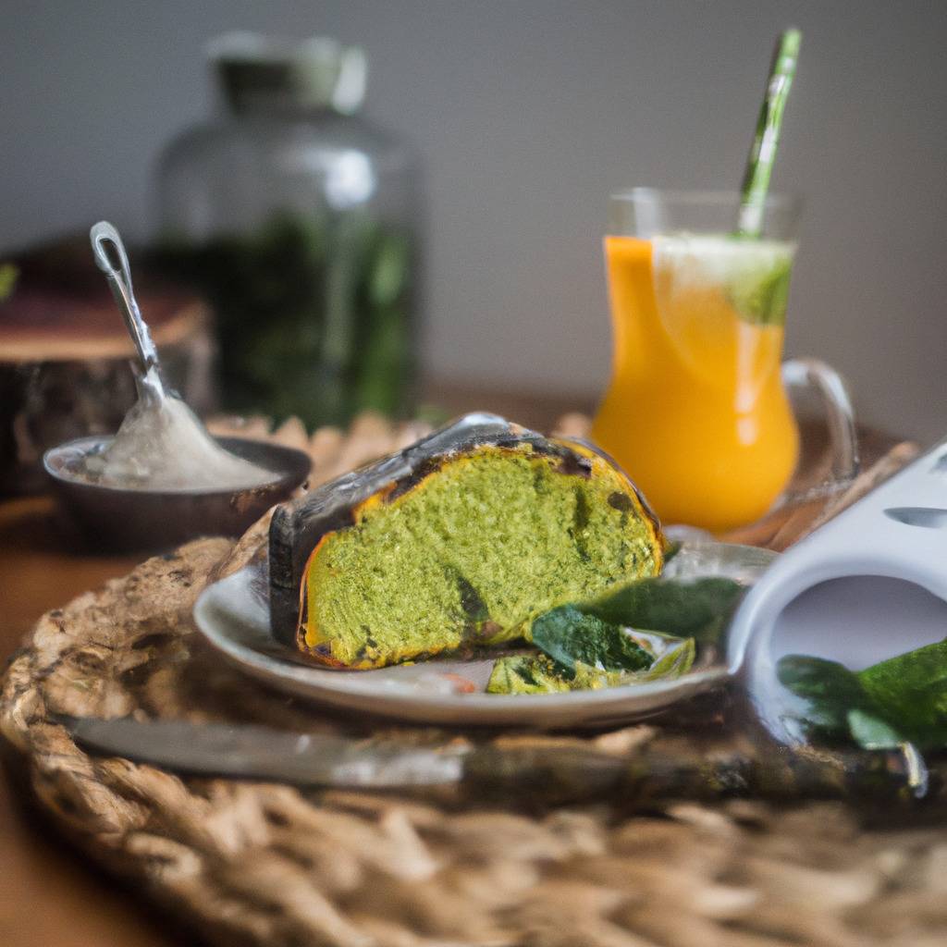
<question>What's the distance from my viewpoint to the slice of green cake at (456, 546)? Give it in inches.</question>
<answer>20.0 inches.</answer>
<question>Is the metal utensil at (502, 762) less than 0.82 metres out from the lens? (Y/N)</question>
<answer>Y.</answer>
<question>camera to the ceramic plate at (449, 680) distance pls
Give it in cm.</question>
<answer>47.4 centimetres.</answer>
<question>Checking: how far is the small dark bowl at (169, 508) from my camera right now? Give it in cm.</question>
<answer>56.8 centimetres.</answer>
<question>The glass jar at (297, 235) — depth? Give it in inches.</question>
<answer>36.7 inches.</answer>
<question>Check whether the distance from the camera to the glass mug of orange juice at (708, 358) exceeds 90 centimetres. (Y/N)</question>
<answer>N.</answer>
